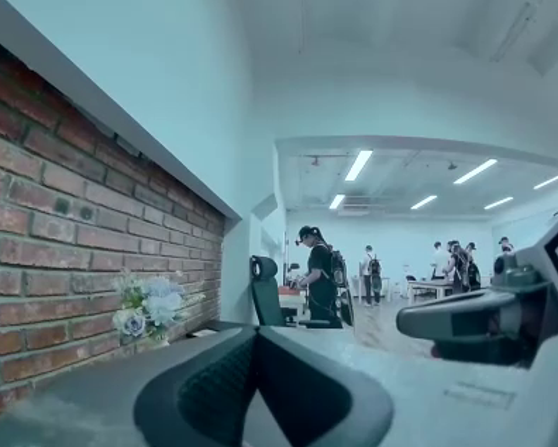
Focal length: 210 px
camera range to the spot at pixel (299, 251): 18 ft
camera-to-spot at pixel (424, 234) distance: 18 ft
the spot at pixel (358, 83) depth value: 5 ft
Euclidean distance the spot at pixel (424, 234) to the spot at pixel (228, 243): 20 ft
